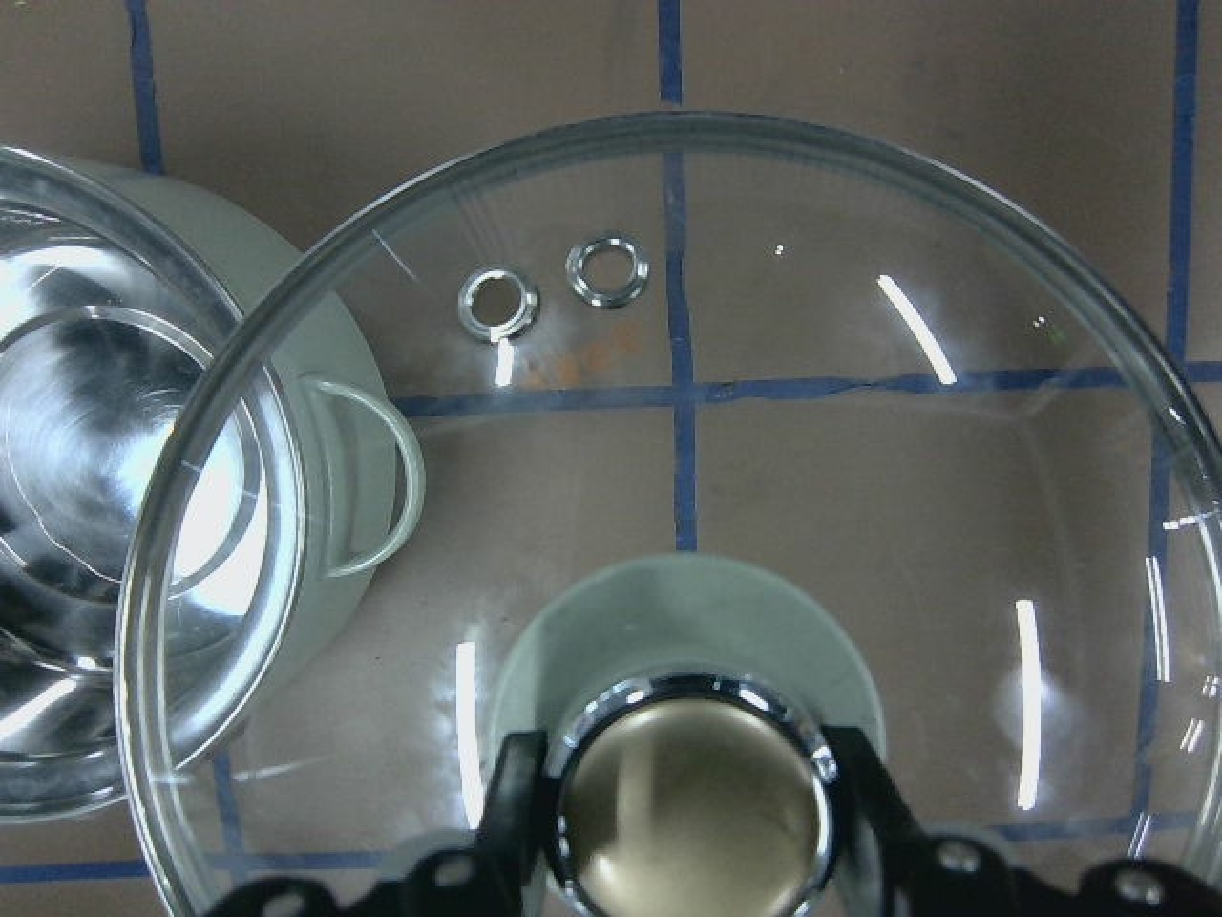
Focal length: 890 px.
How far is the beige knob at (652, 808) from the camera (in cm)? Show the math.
Actual size: about 3.6 cm
Endpoints: (562, 808), (816, 808)
Apparent size = 816 - 562 = 254 px
Depth = focal length * actual size / apparent size = 890 * 3.6 / 254 = 12.6 cm
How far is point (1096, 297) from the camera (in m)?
0.178
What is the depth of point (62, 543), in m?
0.397
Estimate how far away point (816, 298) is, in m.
0.383
